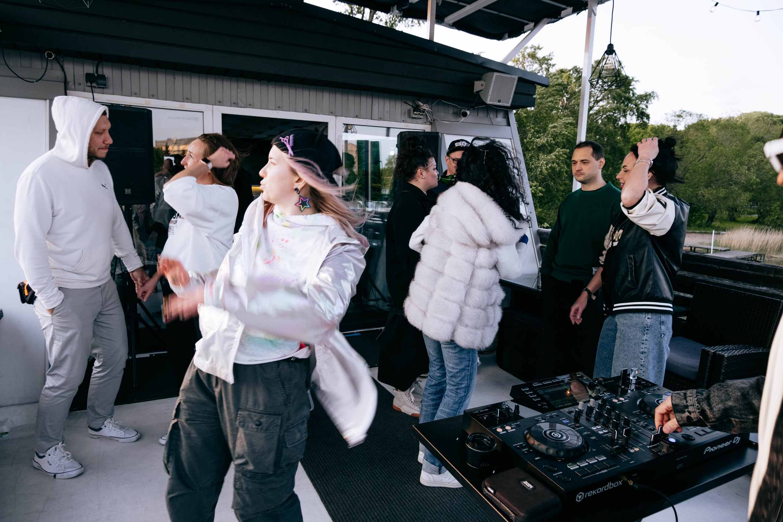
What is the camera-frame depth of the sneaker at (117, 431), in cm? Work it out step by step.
Opposite edges: (89, 427), (140, 436)
Actual size across the view ~ 28.9 cm
Size in the image = sqrt((140 - 89)**2 + (436 - 427)**2) = 52 px
Focal length ~ 500 px
Depth = focal length * actual size / size in the image = 500 * 28.9 / 52 = 277.9 cm
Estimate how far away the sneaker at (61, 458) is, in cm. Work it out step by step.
Opposite edges: (33, 466), (82, 466)
Actual size across the view ~ 24.4 cm
Size in the image = 82 - 33 = 49 px
Depth = focal length * actual size / size in the image = 500 * 24.4 / 49 = 249.0 cm
